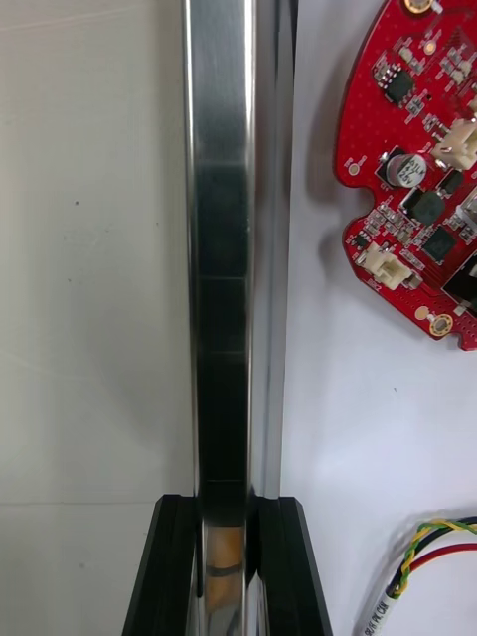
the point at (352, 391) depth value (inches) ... 4.3
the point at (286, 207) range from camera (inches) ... 3.7
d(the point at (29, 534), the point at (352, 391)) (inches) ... 4.5
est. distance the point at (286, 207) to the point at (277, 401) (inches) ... 2.0
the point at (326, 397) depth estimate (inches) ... 4.3
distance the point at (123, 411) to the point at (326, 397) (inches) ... 2.3
